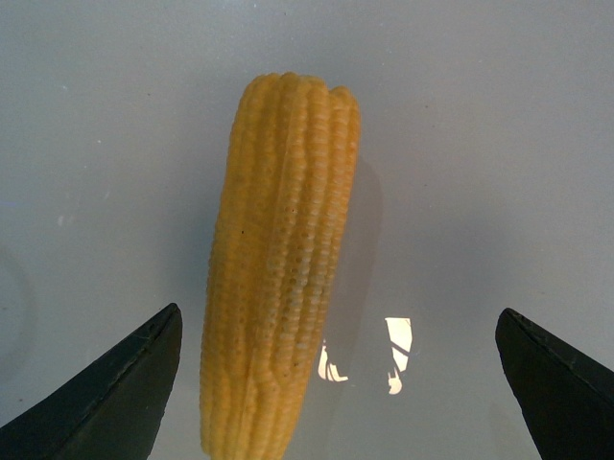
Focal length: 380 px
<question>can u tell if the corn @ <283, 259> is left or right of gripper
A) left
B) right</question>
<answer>A)</answer>
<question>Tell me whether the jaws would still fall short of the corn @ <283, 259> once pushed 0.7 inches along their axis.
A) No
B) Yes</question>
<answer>B)</answer>
